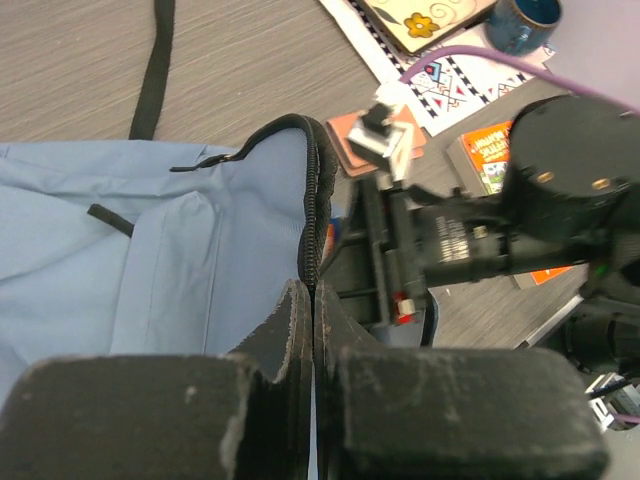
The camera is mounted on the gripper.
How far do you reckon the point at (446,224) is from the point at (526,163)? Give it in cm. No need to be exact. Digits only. 8
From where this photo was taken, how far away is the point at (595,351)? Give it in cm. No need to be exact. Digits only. 41
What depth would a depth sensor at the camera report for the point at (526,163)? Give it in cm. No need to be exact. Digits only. 18
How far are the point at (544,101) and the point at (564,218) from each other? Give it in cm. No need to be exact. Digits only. 6
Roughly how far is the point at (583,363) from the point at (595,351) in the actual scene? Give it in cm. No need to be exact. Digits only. 3
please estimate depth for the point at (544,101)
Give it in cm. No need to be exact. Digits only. 19
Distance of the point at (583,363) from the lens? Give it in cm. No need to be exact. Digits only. 43
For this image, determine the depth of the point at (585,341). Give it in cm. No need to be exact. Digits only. 42
